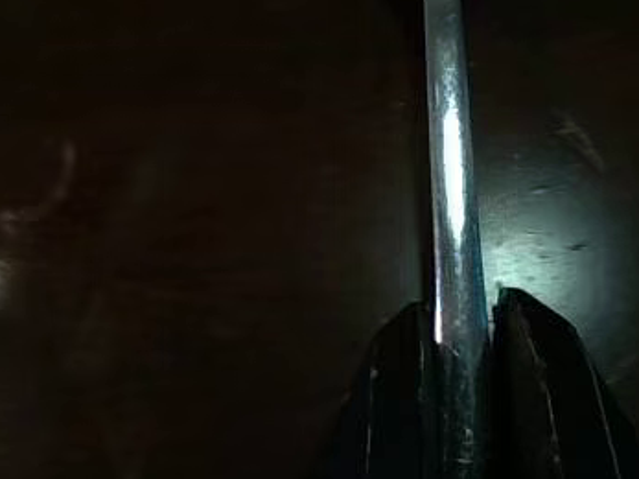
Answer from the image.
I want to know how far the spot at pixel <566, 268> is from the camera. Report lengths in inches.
Approximately 4.2 in.
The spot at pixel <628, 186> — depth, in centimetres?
It's 11.1 cm away.
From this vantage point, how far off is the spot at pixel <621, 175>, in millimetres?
It's roughly 111 mm from the lens.
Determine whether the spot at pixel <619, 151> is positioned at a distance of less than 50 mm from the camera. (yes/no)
No.
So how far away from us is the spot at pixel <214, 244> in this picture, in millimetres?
Around 117 mm.
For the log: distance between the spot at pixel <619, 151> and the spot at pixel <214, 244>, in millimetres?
roughly 64 mm
